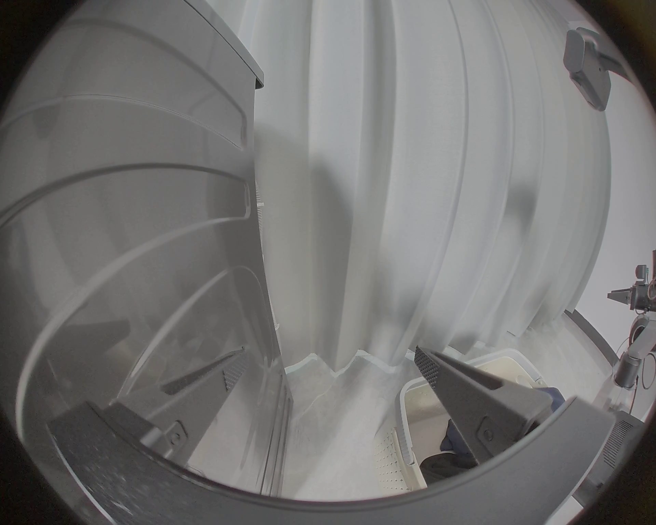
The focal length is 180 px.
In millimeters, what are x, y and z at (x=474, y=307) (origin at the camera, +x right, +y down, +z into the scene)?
(585, 181, 570)

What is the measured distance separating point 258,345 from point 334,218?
29.6 cm

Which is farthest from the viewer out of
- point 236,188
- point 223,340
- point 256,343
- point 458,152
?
point 458,152

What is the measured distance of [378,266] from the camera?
1.718ft

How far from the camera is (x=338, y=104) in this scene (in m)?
0.294

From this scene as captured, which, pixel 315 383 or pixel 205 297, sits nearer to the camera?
pixel 205 297

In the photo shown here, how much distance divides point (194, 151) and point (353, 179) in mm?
289

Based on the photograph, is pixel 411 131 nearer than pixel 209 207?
No

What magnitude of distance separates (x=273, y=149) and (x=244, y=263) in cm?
26.1

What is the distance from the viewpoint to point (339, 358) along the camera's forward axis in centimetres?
58.2

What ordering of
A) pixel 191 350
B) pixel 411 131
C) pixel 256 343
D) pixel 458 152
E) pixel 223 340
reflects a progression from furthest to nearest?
pixel 411 131, pixel 458 152, pixel 256 343, pixel 223 340, pixel 191 350

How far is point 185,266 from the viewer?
4.22 inches

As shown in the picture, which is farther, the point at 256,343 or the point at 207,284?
the point at 256,343

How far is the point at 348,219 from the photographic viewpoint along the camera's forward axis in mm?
371

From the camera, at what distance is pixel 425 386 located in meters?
0.282

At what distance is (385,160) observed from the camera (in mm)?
377

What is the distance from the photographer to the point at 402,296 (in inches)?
20.23

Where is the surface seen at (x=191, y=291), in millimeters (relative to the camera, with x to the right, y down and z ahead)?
(-103, 22, 114)

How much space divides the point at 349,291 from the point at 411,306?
8.29 inches

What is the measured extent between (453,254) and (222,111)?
2.016ft

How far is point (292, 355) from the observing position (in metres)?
0.605

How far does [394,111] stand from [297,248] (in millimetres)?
435

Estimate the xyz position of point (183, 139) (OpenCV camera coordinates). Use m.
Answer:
(-0.101, -0.086, 0.087)
